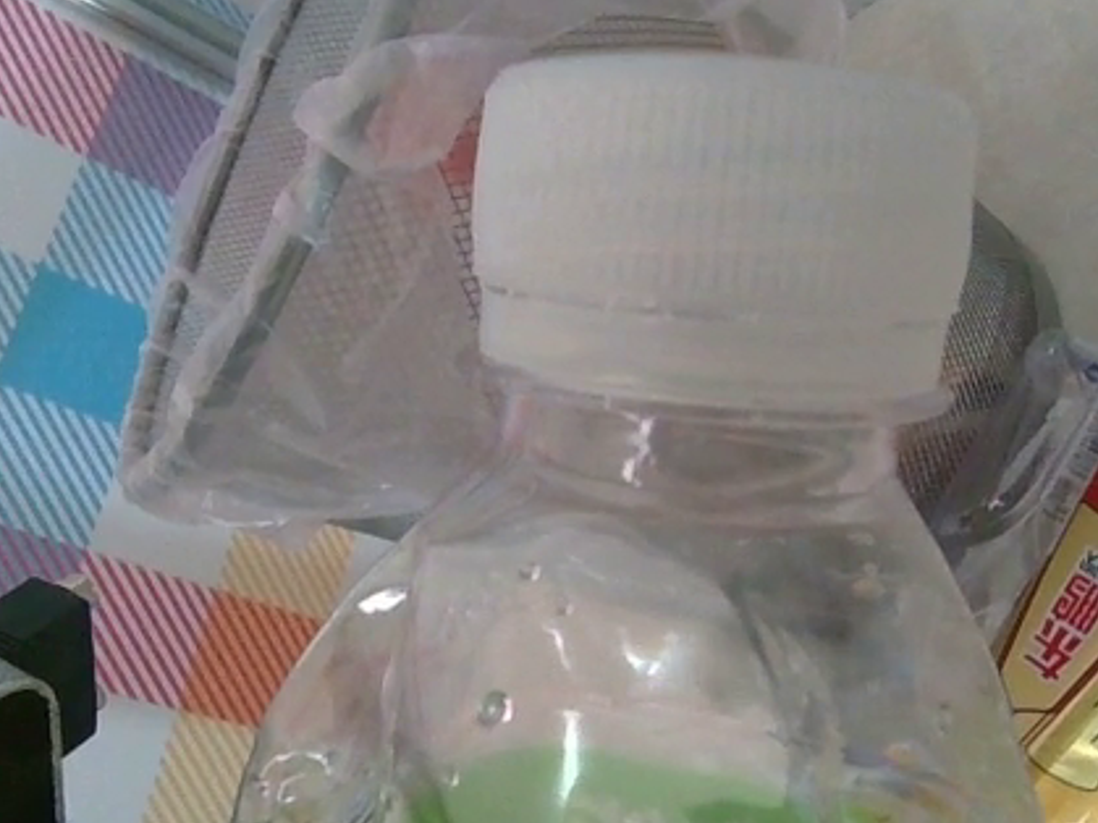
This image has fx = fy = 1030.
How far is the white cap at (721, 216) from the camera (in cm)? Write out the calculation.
Actual span: about 2.5 cm
Opposite edges: (704, 404), (736, 54)
Apparent span = sqrt((736 - 704)^2 + (404 - 54)^2) = 351 px
Depth = focal length * actual span / apparent span = 1030 * 2.5 / 351 = 7.3 cm
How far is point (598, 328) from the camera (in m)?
0.081
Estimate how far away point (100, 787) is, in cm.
67.5
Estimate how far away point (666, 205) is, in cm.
7.6
